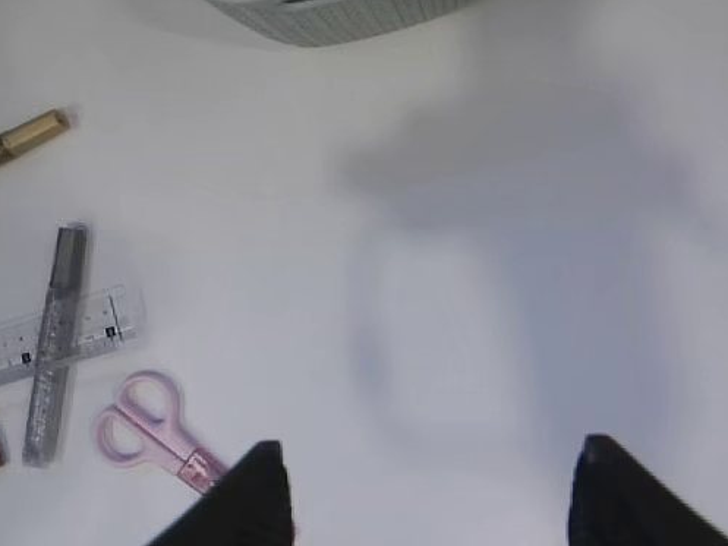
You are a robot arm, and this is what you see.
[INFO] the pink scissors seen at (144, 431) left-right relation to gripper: left
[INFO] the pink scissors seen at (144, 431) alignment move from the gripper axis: 15 centimetres to the left, then 15 centimetres down
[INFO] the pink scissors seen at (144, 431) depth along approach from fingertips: 23 centimetres
